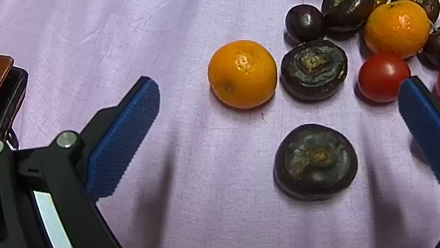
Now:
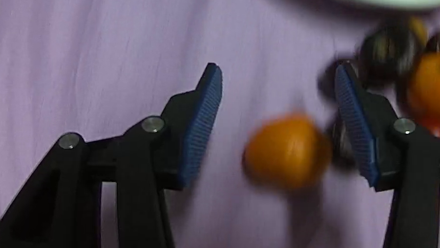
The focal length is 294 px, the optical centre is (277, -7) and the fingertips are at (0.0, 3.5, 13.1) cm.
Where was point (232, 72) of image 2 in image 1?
[216, 27]
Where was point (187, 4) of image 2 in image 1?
out of view
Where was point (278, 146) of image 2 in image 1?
[231, 59]
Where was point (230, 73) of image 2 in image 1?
[214, 28]
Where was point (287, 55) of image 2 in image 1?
[261, 14]
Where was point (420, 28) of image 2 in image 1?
out of view
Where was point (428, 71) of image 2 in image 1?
[377, 12]
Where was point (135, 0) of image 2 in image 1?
out of view
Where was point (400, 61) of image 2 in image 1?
[349, 5]
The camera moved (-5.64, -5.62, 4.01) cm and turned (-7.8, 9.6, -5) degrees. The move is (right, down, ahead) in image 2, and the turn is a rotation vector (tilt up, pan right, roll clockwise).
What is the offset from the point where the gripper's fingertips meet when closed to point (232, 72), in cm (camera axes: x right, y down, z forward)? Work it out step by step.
Same point in image 1: (216, 27)
Lens distortion: small
With the camera's turn undone = (216, 27) rotated by (7.8, -9.6, 5) degrees = (162, -20)
Parallax in y = -20 - 72 = -92 px
Pixels from centre = -20 - (-7) = -13 px
Depth = (focal length * move down - pixels from centre * move ahead) / parallax = (294 * (-5.62) - (-13) * 4.01) / (-92) = (-1652.28 - (-52.13)) / (-92) = -1600.15 / (-92) = 17.4 cm
Right of the camera = (x - centre x) * depth / focal length = (232 - 277) * 17.4 / 294 = -2.7 cm
Down from the camera = (y - centre y) * depth / focal length = (72 - (-7)) * 17.4 / 294 = 4.7 cm
From the fingertips = (right, down, depth) - fingertips = (-2.7, 4.7, 17.4) - (0.0, 3.5, 13.1) = (-2.7, 1.2, 4.3) cm
Would closing now pinch that exact spot? no
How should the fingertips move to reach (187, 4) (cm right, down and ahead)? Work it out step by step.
Same point in image 1: out of view, so can't triangulate
Estimated depth ≈ 19.6 cm
Right of the camera ≈ -6.2 cm
Down from the camera ≈ 0.7 cm
From the fingertips = (right, down, depth) - fingertips = (-6.2, 0.7, 19.6) - (0.0, 3.5, 13.1) = (-6.2, -2.8, 6.5) cm
Would closing now pinch that exact spot? no
